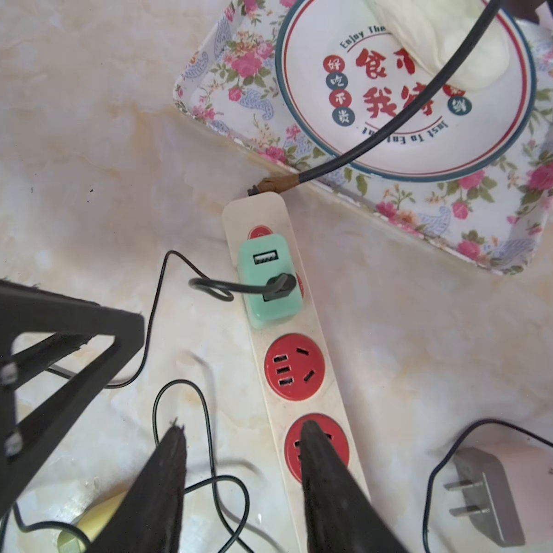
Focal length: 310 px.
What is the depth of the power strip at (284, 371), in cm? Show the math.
Physical size ≈ 4.5 cm
Edge pixels: (259, 378), (330, 360)
Size in pixels = √((330 - 259)² + (378 - 360)²) = 73 px
Distance from the camera = focal length · physical size / size in pixels = 310 · 4.5 / 73 = 19.1 cm
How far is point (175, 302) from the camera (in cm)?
23.5
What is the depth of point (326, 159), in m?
0.26
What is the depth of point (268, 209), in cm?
22.0
